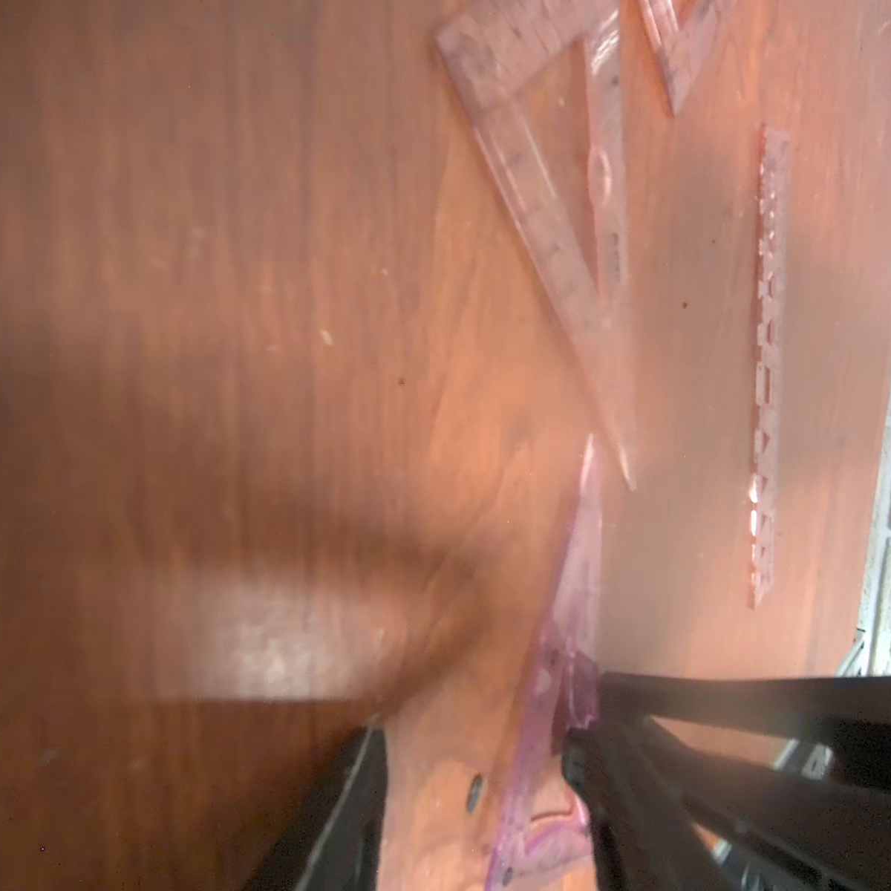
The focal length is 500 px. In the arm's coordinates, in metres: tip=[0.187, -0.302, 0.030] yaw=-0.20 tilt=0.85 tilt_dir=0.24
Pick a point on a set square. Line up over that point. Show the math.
Set square: at (567, 616)
Going straight down, the gripper lands at: (433, 695)
Error right in the picture ~ 0.047 m
Error up in the picture ~ 0.001 m
Picture right, in the arm's axes = (cos(yaw), sin(yaw)) = (cos(-0.20), sin(-0.20)) = (0.980, -0.199)
Picture up, in the arm's axes = (-sin(yaw), cos(yaw)) = (0.199, 0.980)
Move = error right * picture right + error up * picture up = 0.047 * (0.980, -0.199) + 0.001 * (0.199, 0.980) = (0.046, -0.008) m
Goal = tip + move = (0.187, -0.302) + (0.046, -0.008) = (0.233, -0.310) m
Length of the move = sqrt(0.046**2 + (-0.008)**2) = 0.047 m
Lined up already (within 0.02 m)? 0.047 >= 0.02, so no
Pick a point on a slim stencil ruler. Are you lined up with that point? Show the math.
Slim stencil ruler: at (770, 362)
Going straight down, the gripper lands at: (433, 695)
Error right in the picture ~ 0.194 m
Error up in the picture ~ 0.068 m
Picture right, in the arm's axes = (cos(yaw), sin(yaw)) = (cos(-0.20), sin(-0.20)) = (0.980, -0.199)
Picture up, in the arm's axes = (-sin(yaw), cos(yaw)) = (0.199, 0.980)
Move = error right * picture right + error up * picture up = 0.194 * (0.980, -0.199) + 0.068 * (0.199, 0.980) = (0.204, 0.028) m
Goal = tip + move = (0.187, -0.302) + (0.204, 0.028) = (0.391, -0.274) m
Length of the move = sqrt(0.204**2 + 0.028**2) = 0.206 m
Lined up (within 0.02 m)? 0.206 >= 0.02, so no
